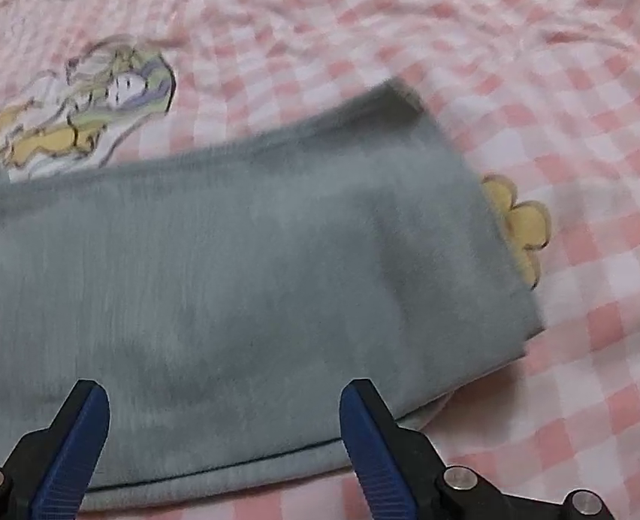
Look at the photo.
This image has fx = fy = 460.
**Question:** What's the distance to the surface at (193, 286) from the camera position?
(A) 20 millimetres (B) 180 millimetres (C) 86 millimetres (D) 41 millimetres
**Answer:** B

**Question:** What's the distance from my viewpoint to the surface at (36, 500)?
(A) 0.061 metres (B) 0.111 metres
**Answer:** A

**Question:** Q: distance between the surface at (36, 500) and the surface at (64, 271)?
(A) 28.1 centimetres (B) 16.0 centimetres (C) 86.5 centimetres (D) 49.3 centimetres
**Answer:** B

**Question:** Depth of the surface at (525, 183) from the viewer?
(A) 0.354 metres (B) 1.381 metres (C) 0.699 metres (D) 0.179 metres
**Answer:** D

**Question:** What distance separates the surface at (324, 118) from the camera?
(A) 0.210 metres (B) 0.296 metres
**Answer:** A

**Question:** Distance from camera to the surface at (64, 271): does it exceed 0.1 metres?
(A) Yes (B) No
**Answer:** A

